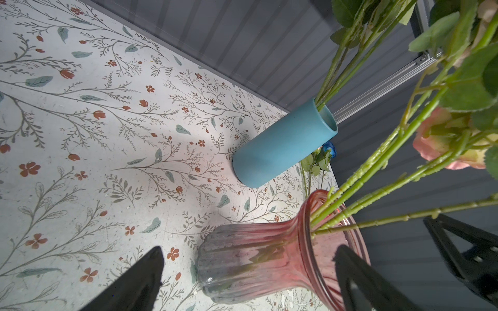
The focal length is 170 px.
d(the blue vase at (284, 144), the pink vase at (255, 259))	7 in
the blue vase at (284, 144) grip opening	3 in
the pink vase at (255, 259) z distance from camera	8 in
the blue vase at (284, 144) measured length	9 in
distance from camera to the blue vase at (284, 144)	12 in
